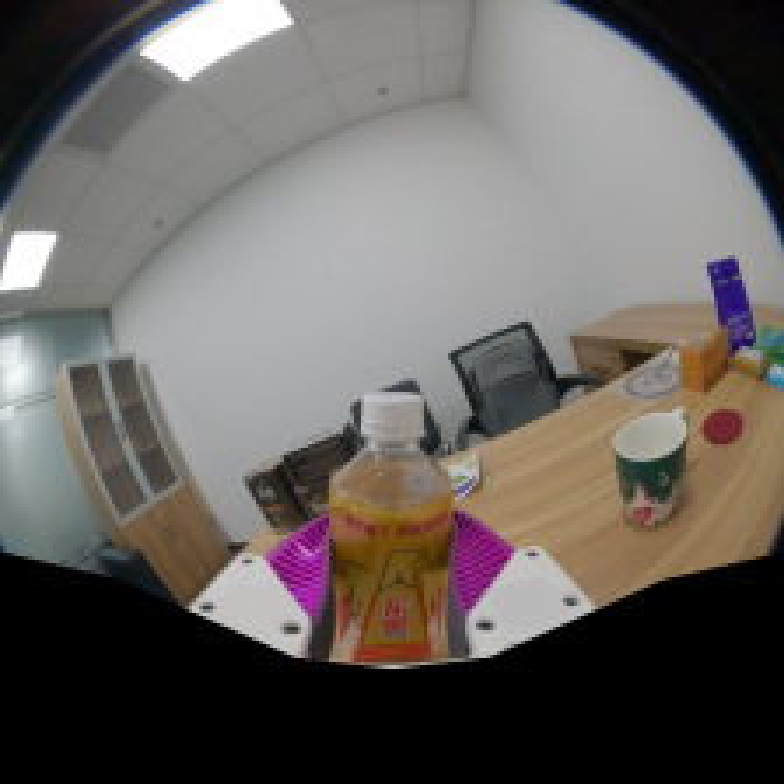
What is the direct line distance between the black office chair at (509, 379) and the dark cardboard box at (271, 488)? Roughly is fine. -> approx. 94 centimeters
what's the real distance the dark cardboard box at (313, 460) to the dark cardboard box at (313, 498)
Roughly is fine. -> approx. 8 centimeters
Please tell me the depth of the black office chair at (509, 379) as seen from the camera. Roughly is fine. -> approx. 114 centimeters
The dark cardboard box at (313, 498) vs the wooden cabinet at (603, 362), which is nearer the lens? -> the dark cardboard box
